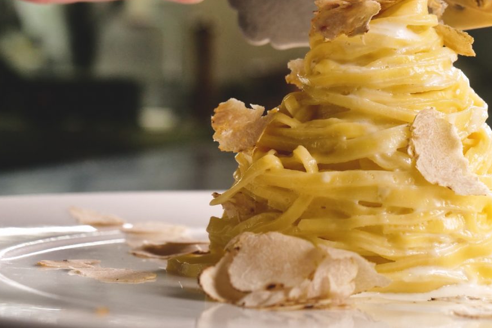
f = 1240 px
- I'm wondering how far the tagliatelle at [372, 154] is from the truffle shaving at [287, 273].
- They're about 4.6 cm apart.
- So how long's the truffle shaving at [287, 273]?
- 4.2 cm, roughly.
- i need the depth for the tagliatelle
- It's about 31.4 cm away.
